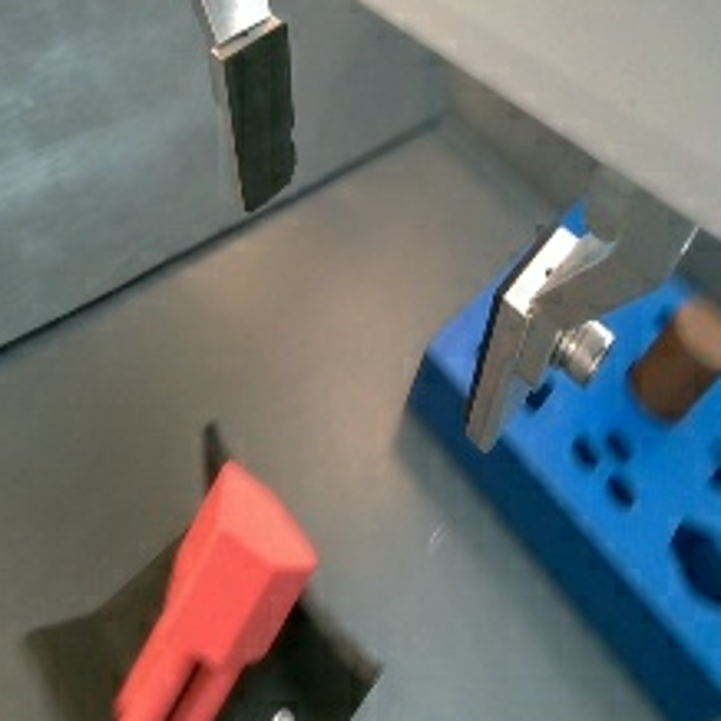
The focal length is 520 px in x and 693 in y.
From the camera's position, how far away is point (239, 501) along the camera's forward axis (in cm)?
21.5

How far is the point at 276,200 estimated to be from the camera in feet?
1.49

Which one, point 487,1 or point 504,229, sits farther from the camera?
point 504,229

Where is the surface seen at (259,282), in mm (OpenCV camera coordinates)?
(-80, -46, 408)

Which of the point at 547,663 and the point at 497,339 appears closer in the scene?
the point at 497,339

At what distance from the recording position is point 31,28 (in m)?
0.33

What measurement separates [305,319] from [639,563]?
25.4 centimetres

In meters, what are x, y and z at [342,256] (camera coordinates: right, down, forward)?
(-0.016, -0.067, 0.445)

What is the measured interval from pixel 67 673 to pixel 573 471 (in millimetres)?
287

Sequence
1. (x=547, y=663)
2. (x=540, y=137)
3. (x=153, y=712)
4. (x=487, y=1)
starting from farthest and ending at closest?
1. (x=540, y=137)
2. (x=547, y=663)
3. (x=153, y=712)
4. (x=487, y=1)

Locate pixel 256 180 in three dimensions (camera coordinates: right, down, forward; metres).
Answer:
(-0.031, -0.040, 0.152)

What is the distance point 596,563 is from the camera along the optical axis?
30.5cm

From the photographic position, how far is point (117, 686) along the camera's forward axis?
9.51 inches

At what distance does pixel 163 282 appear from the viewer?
1.267 ft

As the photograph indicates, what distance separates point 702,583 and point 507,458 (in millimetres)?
139

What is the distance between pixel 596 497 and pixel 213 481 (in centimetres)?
22.7

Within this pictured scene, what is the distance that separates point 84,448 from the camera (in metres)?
0.31

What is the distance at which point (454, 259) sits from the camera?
475 millimetres

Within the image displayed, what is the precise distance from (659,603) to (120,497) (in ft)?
1.03

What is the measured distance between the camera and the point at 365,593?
30.6cm

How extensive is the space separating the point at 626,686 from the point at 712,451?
0.450 ft

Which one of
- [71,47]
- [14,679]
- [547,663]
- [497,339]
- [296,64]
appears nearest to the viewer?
[497,339]

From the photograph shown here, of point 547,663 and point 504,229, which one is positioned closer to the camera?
point 547,663
